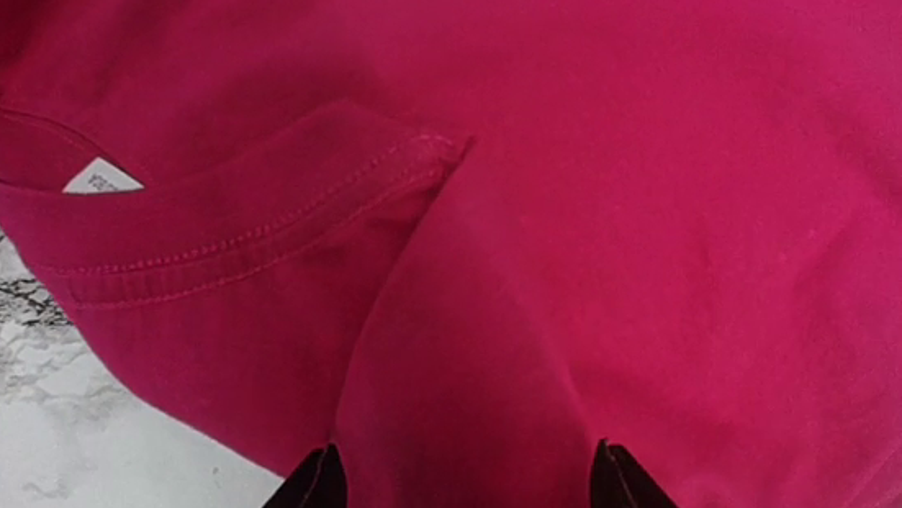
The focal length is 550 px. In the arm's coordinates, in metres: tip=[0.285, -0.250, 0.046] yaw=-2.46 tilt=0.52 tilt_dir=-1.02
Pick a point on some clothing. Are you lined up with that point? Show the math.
Clothing: at (539, 115)
Going straight down, the gripper lands at: (460, 430)
Error right in the image ~ 0.021 m
Error up in the image ~ 0.074 m
Image right, in the arm's axes = (cos(yaw), sin(yaw)) = (cos(-2.46), sin(-2.46)) = (-0.777, -0.630)
Image up, in the arm's axes = (-sin(yaw), cos(yaw)) = (0.630, -0.777)
Move = error right * image right + error up * image up = 0.021 * (-0.777, -0.630) + 0.074 * (0.630, -0.777) = (0.030, -0.071) m
Goal = tip + move = (0.285, -0.250) + (0.030, -0.071) = (0.315, -0.321) m
Length of the move = sqrt(0.030**2 + (-0.071)**2) = 0.077 m
Lined up (within 0.02 m)? 0.077 >= 0.02, so no
